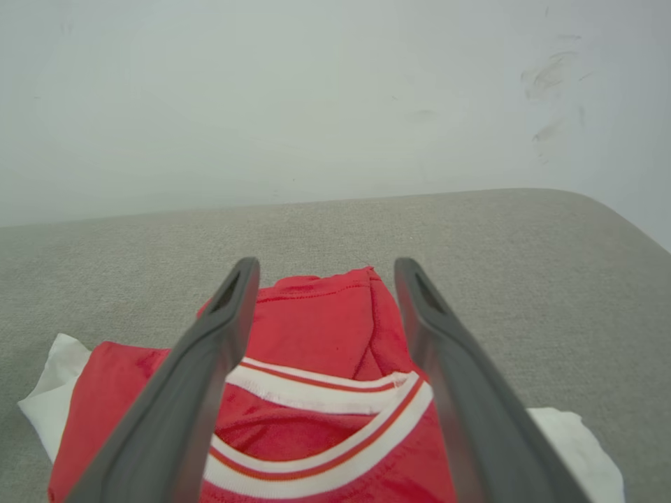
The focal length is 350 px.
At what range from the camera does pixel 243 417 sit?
18.3 centimetres

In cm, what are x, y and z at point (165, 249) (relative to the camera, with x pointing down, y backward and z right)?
(-0.3, -38.8, -19.7)

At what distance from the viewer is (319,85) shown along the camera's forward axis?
0.54 meters

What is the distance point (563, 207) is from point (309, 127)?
390mm

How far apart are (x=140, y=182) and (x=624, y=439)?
73.4 cm

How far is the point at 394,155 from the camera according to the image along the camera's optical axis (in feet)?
1.97

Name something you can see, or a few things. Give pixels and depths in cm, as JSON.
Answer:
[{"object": "collar", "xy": [325, 427], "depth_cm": 18.2}]

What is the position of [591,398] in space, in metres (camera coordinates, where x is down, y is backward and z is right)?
(0.095, -0.222, 0.166)

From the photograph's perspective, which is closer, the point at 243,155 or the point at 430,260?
the point at 430,260

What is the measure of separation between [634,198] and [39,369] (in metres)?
0.91

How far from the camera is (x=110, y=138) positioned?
1.920 ft

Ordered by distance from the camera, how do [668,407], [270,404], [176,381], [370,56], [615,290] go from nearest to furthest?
[176,381]
[270,404]
[668,407]
[615,290]
[370,56]

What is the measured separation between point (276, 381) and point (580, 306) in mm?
252

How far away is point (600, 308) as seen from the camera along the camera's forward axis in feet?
0.92

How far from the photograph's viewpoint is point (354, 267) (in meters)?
0.33

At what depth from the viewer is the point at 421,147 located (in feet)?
1.95

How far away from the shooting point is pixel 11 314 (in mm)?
312

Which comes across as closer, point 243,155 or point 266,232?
point 266,232
